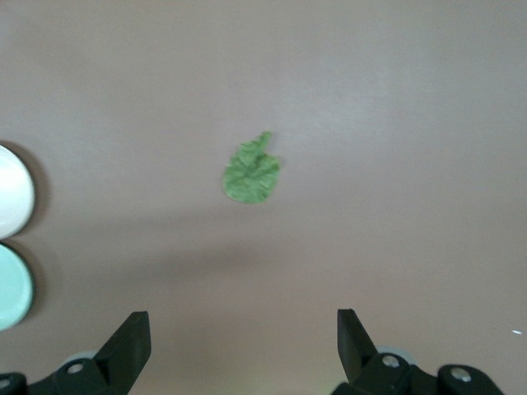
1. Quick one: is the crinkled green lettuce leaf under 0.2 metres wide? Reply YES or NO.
YES
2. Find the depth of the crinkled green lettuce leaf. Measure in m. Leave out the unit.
0.620
